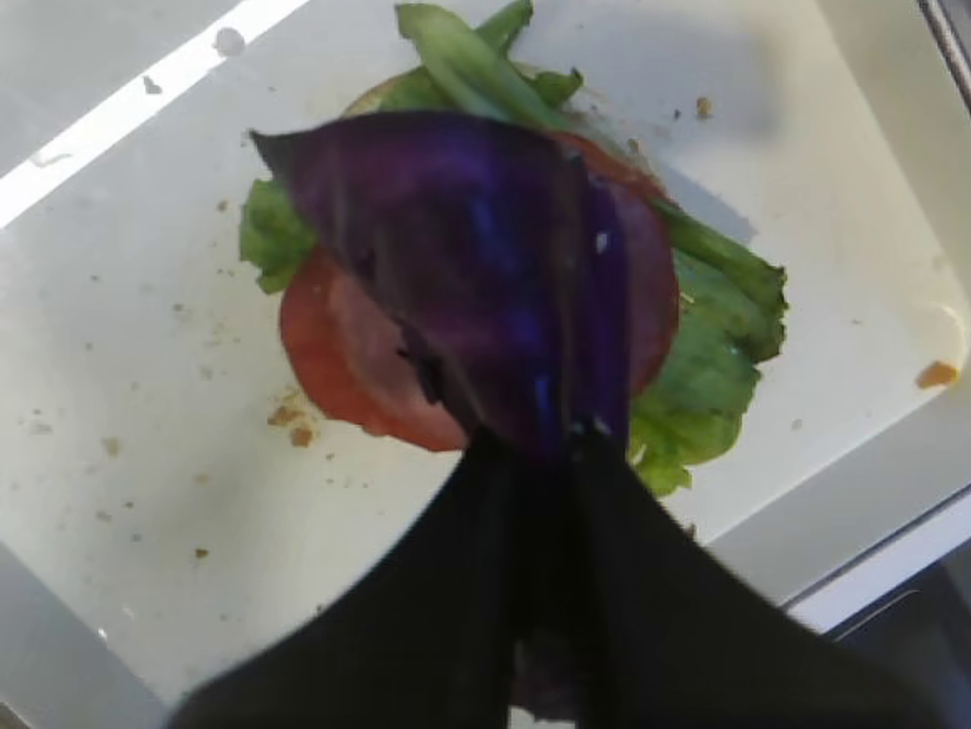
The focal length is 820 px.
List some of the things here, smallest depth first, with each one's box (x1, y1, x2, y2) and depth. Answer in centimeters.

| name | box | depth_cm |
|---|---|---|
| red tomato slice | [279, 134, 679, 451] | 16.0 |
| green lettuce leaf | [396, 3, 572, 130] | 16.2 |
| green lettuce leaf | [239, 181, 316, 294] | 16.3 |
| green lettuce leaf | [525, 69, 585, 109] | 17.0 |
| green lettuce leaf | [630, 249, 782, 497] | 18.0 |
| green lettuce leaf | [652, 199, 787, 359] | 18.1 |

